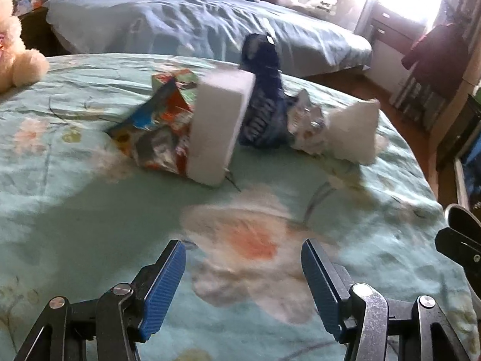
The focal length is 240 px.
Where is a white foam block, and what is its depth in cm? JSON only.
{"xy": [223, 93], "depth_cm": 12.8}
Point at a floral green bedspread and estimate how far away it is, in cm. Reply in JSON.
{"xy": [47, 212], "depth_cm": 13.2}
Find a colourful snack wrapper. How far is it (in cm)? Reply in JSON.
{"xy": [155, 135], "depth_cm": 16.1}
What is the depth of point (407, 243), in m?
0.184
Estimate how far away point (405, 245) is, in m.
0.182
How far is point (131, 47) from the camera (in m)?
0.391
